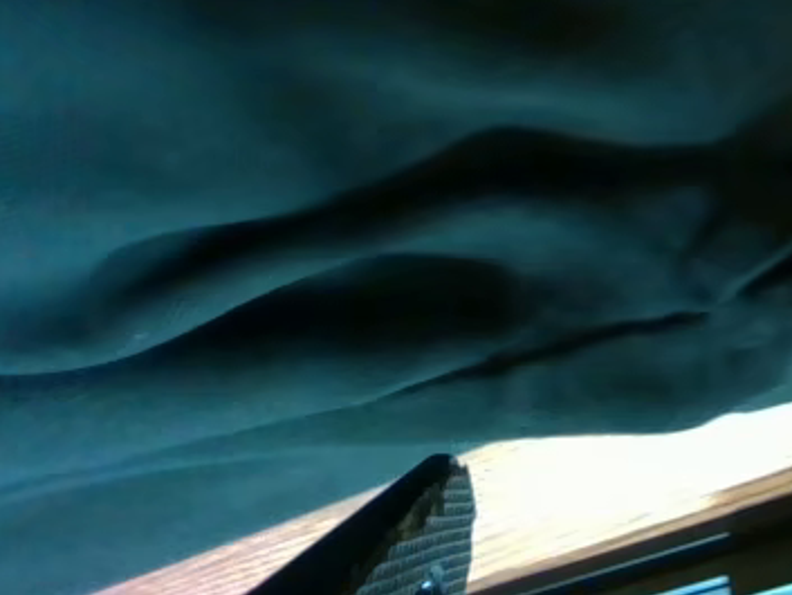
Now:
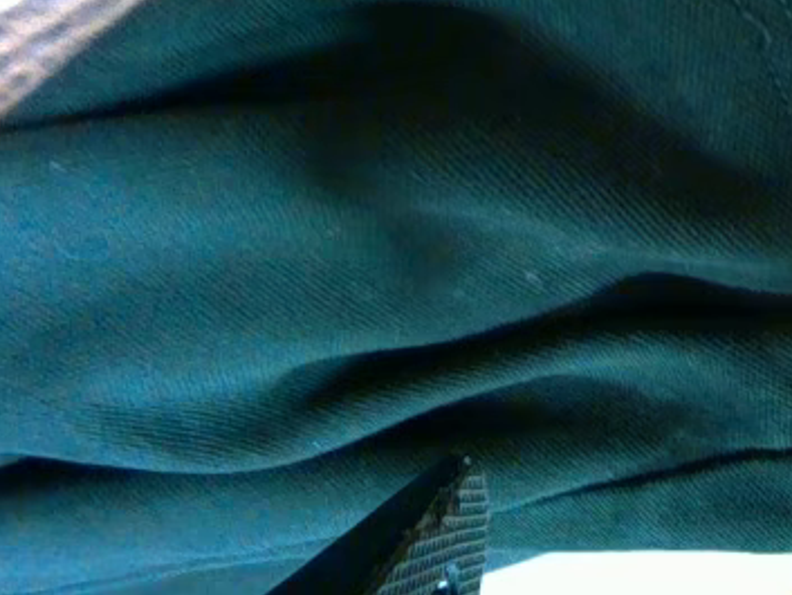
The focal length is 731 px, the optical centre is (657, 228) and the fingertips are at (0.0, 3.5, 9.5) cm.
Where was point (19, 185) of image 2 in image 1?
out of view
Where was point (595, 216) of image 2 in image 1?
[431, 61]
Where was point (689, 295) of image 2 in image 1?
[540, 149]
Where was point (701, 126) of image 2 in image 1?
out of view
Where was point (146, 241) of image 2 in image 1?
out of view
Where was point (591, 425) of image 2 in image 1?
[450, 304]
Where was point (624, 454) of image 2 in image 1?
[489, 335]
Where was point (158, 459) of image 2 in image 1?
out of view
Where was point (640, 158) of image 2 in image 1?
out of view
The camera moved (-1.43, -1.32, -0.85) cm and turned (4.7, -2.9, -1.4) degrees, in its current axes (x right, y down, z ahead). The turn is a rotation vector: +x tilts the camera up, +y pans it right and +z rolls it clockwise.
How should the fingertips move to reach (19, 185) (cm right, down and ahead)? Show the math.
Match in image 1: out of view, so can't triangulate
Estimated depth ~ 9.6 cm
Right of the camera = (x - centre x) * depth / focal length = (19 - 657) * 9.6 / 731 = -8.4 cm
Down from the camera = (y - centre y) * depth / focal length = (185 - 228) * 9.6 / 731 = -0.6 cm
Offset = (right, down, depth) - fingertips = (-8.4, -0.6, 9.6) - (0.0, 3.5, 9.5) = (-8.4, -4.1, 0.1) cm
Would closing now pinch that exact spot? no
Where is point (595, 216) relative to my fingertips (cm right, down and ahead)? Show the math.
Match in image 1: (431, 61)
Lens distortion: small
With the camera's turn undone = (431, 61) rotated by (-4.7, 2.9, 1.4) degrees = (477, 120)
Disparity in x = 477 - 595 = -118 px
Pixels from centre = 477 - 657 = -180 px
Depth = (focal length * move right - pixels from centre * move ahead) / disparity = (731 * (-1.43) - (-180) * (-0.85)) / (-118) = (-1045.33 - 153) / (-118) = -1198.33 / (-118) = 10.2 cm
Right of the camera = (x - centre x) * depth / focal length = (595 - 657) * 10.2 / 731 = -0.9 cm
Down from the camera = (y - centre y) * depth / focal length = (216 - 228) * 10.2 / 731 = -0.2 cm
Offset = (right, down, depth) - fingertips = (-0.9, -0.2, 10.2) - (0.0, 3.5, 9.5) = (-0.9, -3.7, 0.7) cm
Would closing now pinch that exact spot? no
